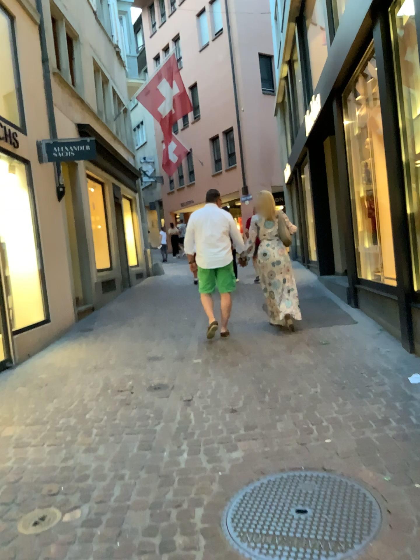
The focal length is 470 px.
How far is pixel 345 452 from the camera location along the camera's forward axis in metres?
2.58

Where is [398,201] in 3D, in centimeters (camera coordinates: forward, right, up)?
(405, 163, 63)

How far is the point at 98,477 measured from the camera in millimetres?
2643

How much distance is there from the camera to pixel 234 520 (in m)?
2.10

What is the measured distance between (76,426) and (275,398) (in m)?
1.46

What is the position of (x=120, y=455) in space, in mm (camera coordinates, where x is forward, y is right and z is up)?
(2877, -544, -1110)

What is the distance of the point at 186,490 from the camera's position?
2420mm

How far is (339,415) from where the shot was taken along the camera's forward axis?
9.99 feet

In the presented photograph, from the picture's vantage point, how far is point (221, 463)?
264 cm

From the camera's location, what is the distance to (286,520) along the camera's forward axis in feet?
6.81

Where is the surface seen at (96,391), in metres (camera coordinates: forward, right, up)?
(4.06, -0.98, -1.02)

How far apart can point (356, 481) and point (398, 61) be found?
352 centimetres

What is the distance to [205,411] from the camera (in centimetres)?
343

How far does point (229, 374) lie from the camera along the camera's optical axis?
4.24 m

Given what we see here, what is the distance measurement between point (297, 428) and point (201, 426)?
0.65 meters

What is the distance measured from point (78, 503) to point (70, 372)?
2405 millimetres
